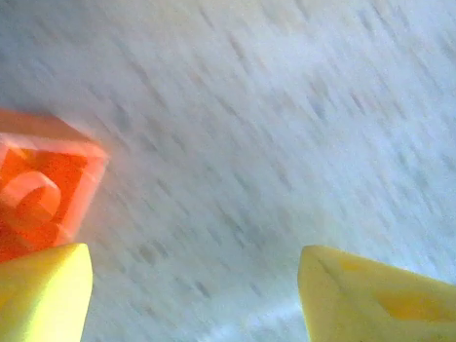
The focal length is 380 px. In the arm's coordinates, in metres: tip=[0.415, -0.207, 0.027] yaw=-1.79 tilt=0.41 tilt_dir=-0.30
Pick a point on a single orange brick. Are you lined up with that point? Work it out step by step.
Single orange brick: at (5, 195)
Spot straight below the gripper: (192, 241)
Offset right in the picture ≈ -0.043 m
Offset up in the picture ≈ 0.018 m
Picture right, in the arm's axes = (cos(yaw), sin(yaw)) = (cos(-1.79), sin(-1.79)) = (-0.217, -0.976)
Picture up, in the arm's axes = (-sin(yaw), cos(yaw)) = (0.976, -0.217)
Move = offset right · picture right + offset up · picture up = -0.043 · (-0.217, -0.976) + 0.018 · (0.976, -0.217) = (0.027, 0.038) m
Goal = tip + move = (0.415, -0.207) + (0.027, 0.038) = (0.442, -0.169) m
Distance to move = √(0.027² + 0.038²) = 0.047 m
Lined up (within 0.02 m)? 0.047 ≥ 0.02, so no
